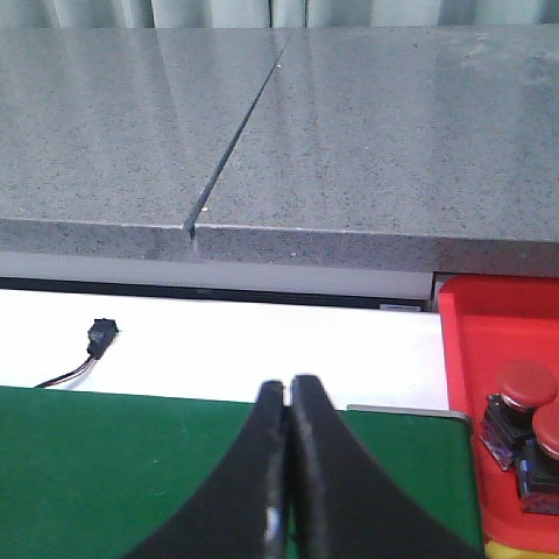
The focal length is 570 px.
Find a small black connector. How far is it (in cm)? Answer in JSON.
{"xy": [101, 332], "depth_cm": 53.3}
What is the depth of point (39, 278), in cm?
60.7
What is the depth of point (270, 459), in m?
0.08
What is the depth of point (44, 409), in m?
0.39
